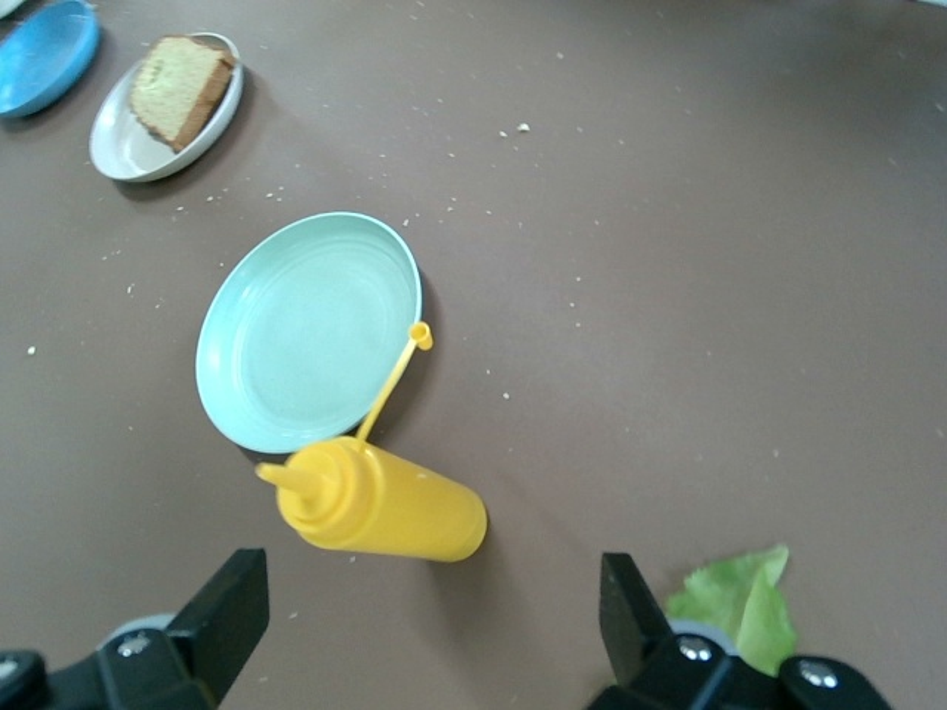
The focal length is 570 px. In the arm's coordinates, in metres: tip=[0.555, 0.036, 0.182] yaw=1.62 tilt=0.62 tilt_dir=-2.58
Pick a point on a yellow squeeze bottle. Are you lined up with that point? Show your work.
Yellow squeeze bottle: at (349, 496)
Going straight down, the gripper lands at: (568, 586)
Error right in the picture ≈ -0.056 m
Error up in the picture ≈ 0.031 m
Picture right, in the arm's axes = (cos(yaw), sin(yaw)) = (cos(1.62), sin(1.62)) = (-0.049, 0.999)
Picture up, in the arm's axes = (-sin(yaw), cos(yaw)) = (-0.999, -0.049)
Move = error right × picture right + error up × picture up = -0.056 × (-0.049, 0.999) + 0.031 × (-0.999, -0.049) = (-0.028, -0.057) m
Target = tip + move = (0.555, 0.036) + (-0.028, -0.057) = (0.527, -0.021) m
Distance to move = √((-0.028)² + (-0.057)²) = 0.064 m
Lined up (within 0.02 m)? 0.064 ≥ 0.02, so no
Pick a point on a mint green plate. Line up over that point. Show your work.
Mint green plate: at (304, 333)
Going straight down, the gripper lands at: (568, 586)
Error right in the picture ≈ -0.195 m
Error up in the picture ≈ 0.194 m
Picture right, in the arm's axes = (cos(yaw), sin(yaw)) = (cos(1.62), sin(1.62)) = (-0.049, 0.999)
Picture up, in the arm's axes = (-sin(yaw), cos(yaw)) = (-0.999, -0.049)
Move = error right × picture right + error up × picture up = -0.195 × (-0.049, 0.999) + 0.194 × (-0.999, -0.049) = (-0.184, -0.204) m
Target = tip + move = (0.555, 0.036) + (-0.184, -0.204) = (0.371, -0.168) m
Distance to move = √((-0.184)² + (-0.204)²) = 0.275 m
Lined up to begin with (within 0.02 m)? 0.275 ≥ 0.02, so no
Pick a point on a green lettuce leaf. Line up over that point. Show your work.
Green lettuce leaf: at (731, 595)
Going straight down, the gripper lands at: (568, 586)
Error right in the picture ≈ 0.086 m
Error up in the picture ≈ -0.007 m
Picture right, in the arm's axes = (cos(yaw), sin(yaw)) = (cos(1.62), sin(1.62)) = (-0.049, 0.999)
Picture up, in the arm's axes = (-sin(yaw), cos(yaw)) = (-0.999, -0.049)
Move = error right × picture right + error up × picture up = 0.086 × (-0.049, 0.999) + (-0.007) × (-0.999, -0.049) = (0.003, 0.086) m
Target = tip + move = (0.555, 0.036) + (0.003, 0.086) = (0.558, 0.122) m
Distance to move = √(0.003² + 0.086²) = 0.086 m
Lined up to begin with (within 0.02 m)? 0.086 ≥ 0.02, so no
